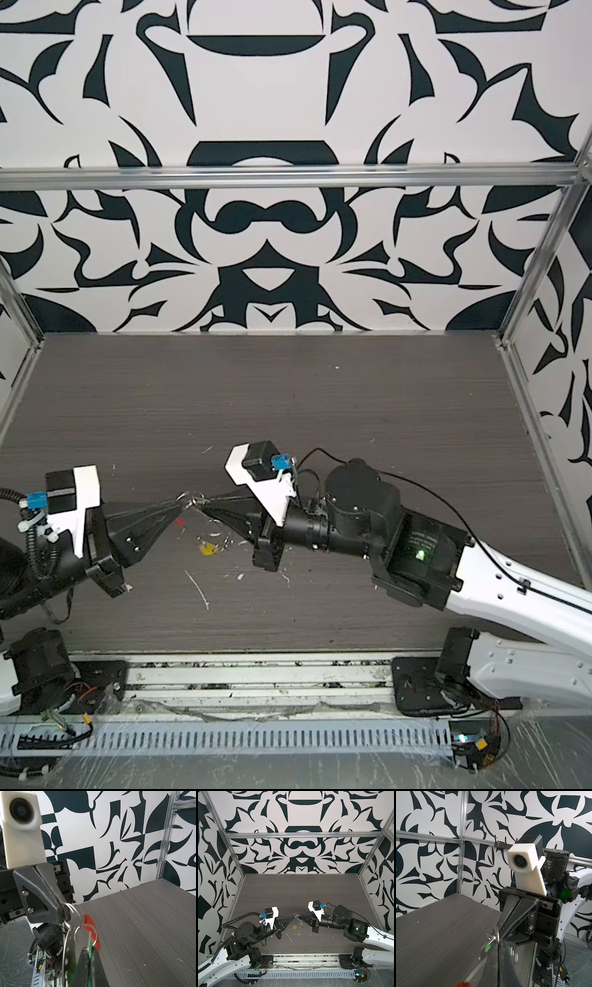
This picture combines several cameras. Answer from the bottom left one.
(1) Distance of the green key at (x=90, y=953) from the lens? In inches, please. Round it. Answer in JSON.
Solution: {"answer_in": 3}
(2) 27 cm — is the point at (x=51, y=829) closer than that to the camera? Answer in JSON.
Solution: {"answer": false}
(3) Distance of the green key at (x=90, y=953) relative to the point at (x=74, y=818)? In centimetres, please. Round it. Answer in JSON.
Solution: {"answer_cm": 59}
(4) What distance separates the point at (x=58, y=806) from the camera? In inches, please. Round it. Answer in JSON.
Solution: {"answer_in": 19}
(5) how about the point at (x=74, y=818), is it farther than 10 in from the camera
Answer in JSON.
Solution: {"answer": true}
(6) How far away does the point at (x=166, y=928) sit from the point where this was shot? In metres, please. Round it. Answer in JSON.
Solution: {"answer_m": 0.49}
